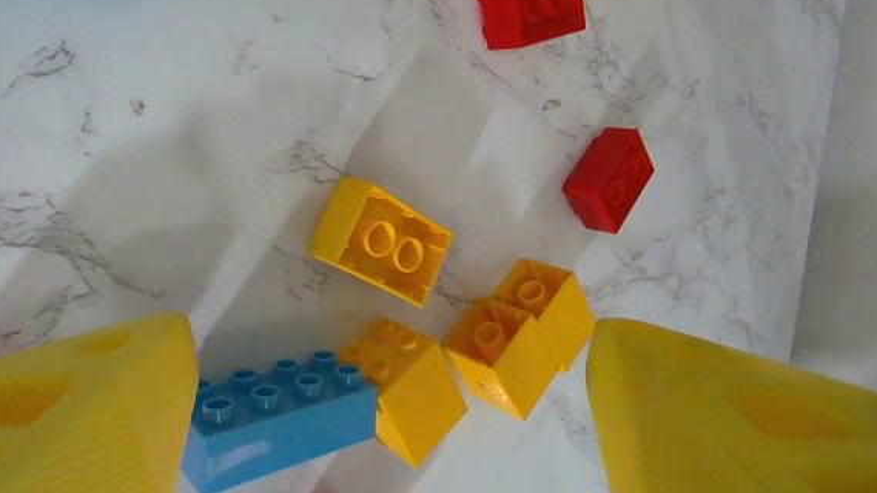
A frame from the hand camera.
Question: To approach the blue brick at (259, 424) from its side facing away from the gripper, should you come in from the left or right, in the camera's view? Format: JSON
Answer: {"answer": "left"}

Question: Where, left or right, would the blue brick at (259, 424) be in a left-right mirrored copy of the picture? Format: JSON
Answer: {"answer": "right"}

